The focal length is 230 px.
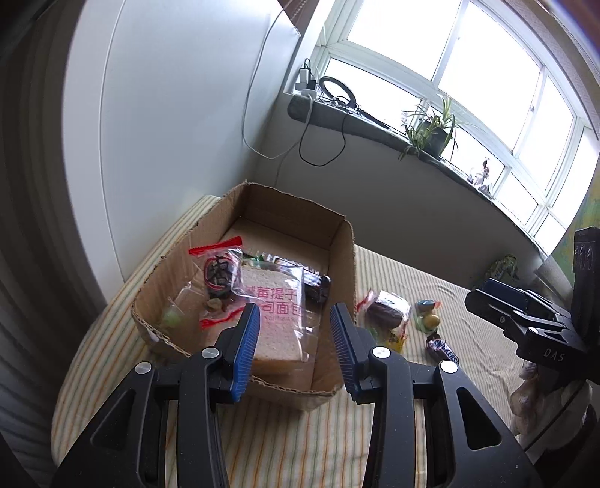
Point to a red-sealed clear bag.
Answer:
(219, 270)

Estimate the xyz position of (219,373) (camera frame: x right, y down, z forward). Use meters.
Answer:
(-0.026, 0.042, 0.067)

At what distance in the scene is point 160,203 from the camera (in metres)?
0.251

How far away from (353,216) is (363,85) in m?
0.965

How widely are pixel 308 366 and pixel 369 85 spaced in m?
1.490

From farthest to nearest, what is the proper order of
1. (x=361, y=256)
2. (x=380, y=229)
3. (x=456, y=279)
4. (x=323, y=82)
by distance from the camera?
(x=323, y=82)
(x=456, y=279)
(x=380, y=229)
(x=361, y=256)

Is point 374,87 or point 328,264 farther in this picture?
point 374,87

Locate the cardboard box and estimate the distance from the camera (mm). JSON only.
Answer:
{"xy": [338, 240], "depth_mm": 334}

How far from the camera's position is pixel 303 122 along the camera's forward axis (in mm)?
622

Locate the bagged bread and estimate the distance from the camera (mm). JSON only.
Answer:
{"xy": [276, 315], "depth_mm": 189}

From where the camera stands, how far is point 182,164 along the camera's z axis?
27.0cm

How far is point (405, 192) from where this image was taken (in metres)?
0.699

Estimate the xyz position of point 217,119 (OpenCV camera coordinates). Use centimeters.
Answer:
(-12.3, -20.5, 30.7)

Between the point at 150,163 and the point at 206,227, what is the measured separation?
98mm

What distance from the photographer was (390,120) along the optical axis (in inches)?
46.84

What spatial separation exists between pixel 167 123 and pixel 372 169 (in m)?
0.626

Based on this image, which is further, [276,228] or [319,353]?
[276,228]

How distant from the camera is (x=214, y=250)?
0.193 metres

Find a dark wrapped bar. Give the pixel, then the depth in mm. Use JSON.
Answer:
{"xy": [317, 287], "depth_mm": 267}

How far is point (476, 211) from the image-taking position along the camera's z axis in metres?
0.682

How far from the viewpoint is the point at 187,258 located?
0.713 feet
